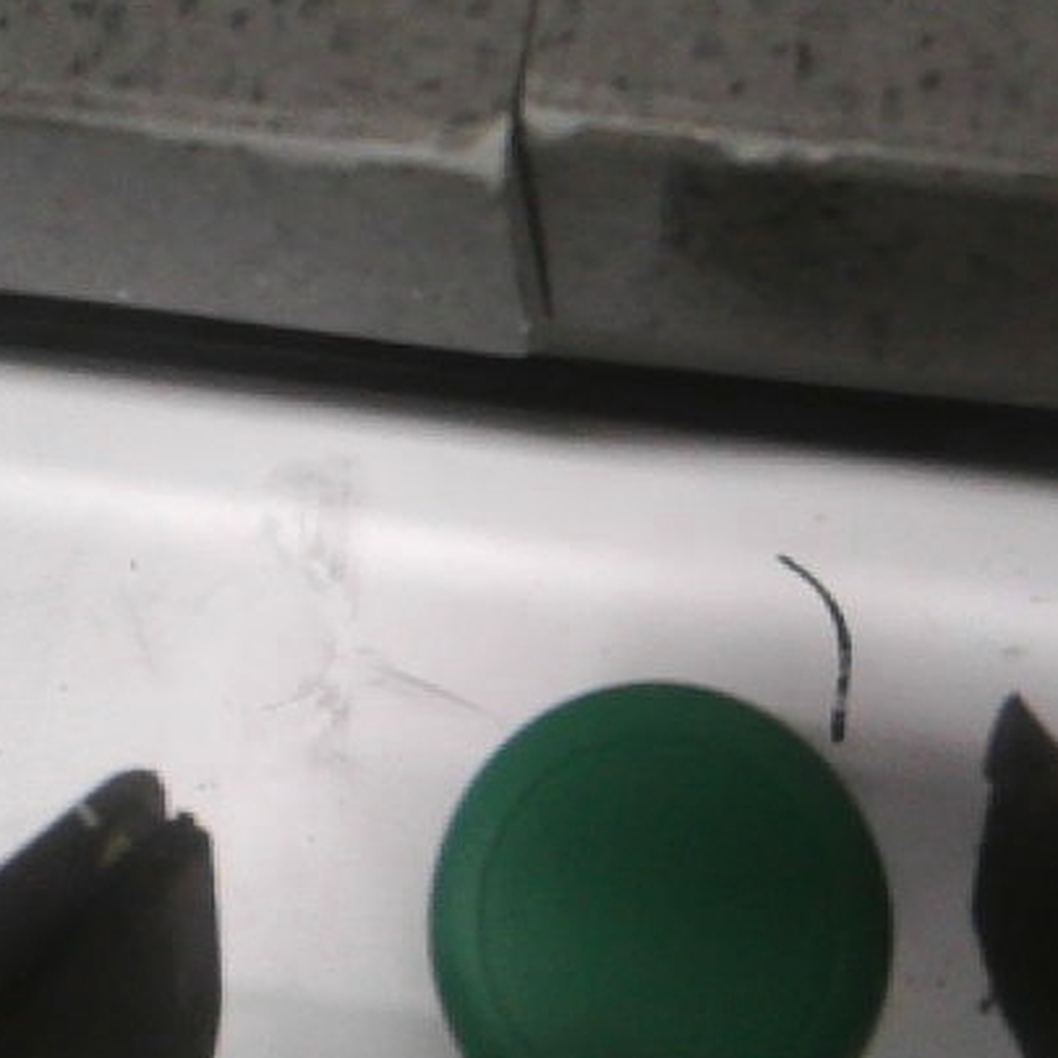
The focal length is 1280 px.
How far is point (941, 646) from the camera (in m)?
0.184
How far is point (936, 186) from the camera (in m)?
0.104
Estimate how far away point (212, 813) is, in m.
0.183
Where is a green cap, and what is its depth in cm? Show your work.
Pixel: (659, 923)
Edges: (429, 920), (892, 920)
Size in the image = 892 − 429 = 463 px
Actual size ≈ 3.8 cm
Depth = focal length × actual size / size in the image = 1280 × 3.8 / 463 = 10.5 cm
